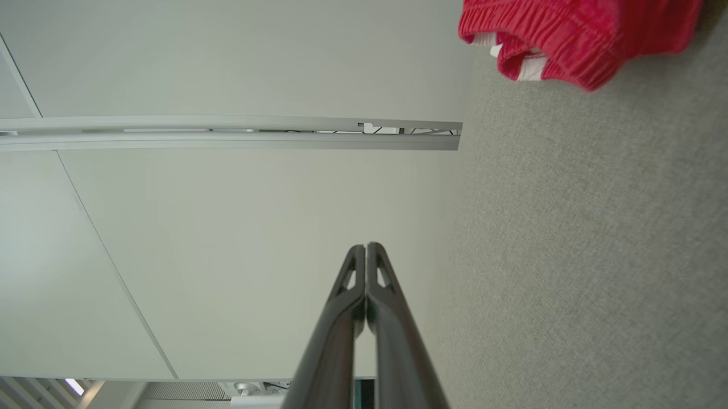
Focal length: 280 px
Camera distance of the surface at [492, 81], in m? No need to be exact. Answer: Approx. 0.28 m.
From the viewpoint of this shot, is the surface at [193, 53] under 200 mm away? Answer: No.
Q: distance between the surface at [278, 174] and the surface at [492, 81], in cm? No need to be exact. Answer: Approx. 53 cm.
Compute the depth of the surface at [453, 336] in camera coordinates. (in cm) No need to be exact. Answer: Approx. 36 cm.
